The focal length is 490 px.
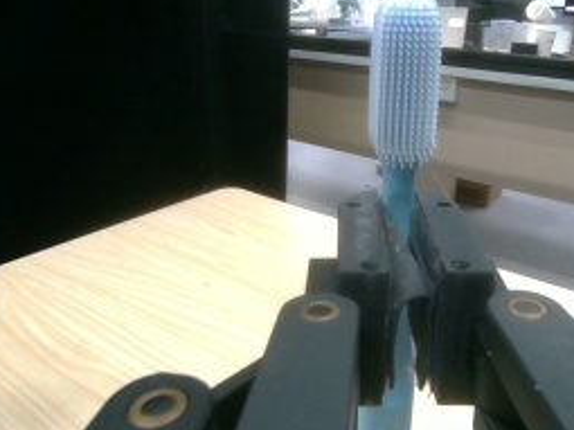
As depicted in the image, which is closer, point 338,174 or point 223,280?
point 223,280

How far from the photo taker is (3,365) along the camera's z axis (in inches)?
15.06

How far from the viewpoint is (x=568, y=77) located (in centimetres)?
91.5

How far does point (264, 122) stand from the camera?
1.478 metres

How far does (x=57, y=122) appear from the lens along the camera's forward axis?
1290 millimetres

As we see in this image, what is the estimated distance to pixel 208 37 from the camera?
4.664 feet

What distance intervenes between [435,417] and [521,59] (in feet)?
2.910

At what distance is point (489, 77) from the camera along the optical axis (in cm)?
141.7

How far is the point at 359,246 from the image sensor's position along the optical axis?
85mm

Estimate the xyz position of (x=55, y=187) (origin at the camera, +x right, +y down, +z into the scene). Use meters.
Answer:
(-0.589, -0.071, 1.330)

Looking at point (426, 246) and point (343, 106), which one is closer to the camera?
point (426, 246)

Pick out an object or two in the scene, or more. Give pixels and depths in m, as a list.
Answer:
- light blue toothbrush [406, 82]: 0.087 m

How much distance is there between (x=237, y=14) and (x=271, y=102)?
0.856 feet

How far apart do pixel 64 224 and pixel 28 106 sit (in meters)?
0.320

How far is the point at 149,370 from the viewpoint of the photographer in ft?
1.219

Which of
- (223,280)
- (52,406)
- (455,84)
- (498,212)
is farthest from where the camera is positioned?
(498,212)

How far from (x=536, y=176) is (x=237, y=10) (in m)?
1.033

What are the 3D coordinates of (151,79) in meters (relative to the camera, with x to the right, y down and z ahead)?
(-0.379, -0.386, 1.435)
